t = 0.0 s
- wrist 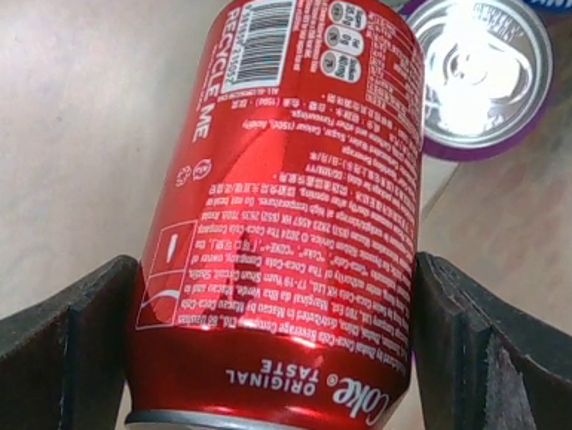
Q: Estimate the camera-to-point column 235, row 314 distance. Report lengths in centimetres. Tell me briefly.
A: Around 10.9 cm.
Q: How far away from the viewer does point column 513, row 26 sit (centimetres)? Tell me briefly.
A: Depth: 19.3 cm.
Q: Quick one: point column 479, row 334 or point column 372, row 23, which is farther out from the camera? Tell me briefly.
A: Farther: point column 372, row 23
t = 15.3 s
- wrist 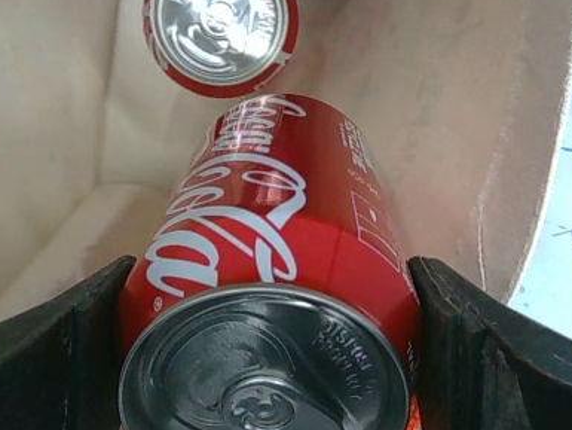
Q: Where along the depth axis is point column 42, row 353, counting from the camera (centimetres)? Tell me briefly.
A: It's 8.6 cm away.
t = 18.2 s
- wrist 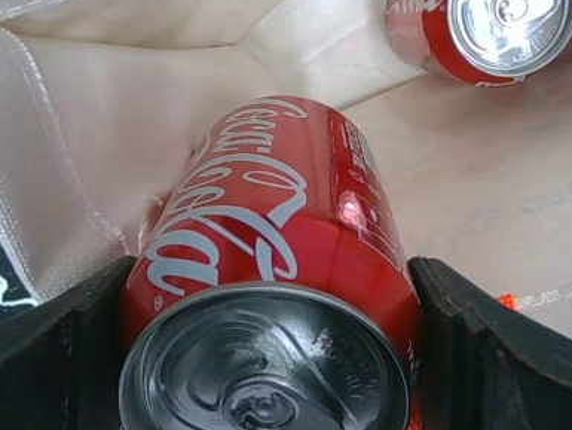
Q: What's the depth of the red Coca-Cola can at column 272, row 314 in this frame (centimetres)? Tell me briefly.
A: The camera is 10.2 cm from the red Coca-Cola can at column 272, row 314.
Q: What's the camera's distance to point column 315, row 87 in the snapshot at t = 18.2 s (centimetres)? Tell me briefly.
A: About 34.3 cm.
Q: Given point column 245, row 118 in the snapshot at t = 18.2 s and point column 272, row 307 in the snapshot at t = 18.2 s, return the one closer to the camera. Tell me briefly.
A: Point column 272, row 307 in the snapshot at t = 18.2 s is the nearer one.
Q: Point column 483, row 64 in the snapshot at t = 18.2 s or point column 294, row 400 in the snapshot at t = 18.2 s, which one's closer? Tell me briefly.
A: Point column 294, row 400 in the snapshot at t = 18.2 s is closer to the camera.
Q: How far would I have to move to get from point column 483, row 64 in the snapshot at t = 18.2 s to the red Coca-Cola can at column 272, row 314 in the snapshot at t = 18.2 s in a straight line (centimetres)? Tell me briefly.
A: Best guess: 17.6 cm.
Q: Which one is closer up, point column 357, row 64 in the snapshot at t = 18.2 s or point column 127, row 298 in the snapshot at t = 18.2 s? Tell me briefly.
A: Closer: point column 127, row 298 in the snapshot at t = 18.2 s
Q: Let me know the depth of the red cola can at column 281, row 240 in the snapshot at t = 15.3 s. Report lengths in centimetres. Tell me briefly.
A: 10.7 cm or so.
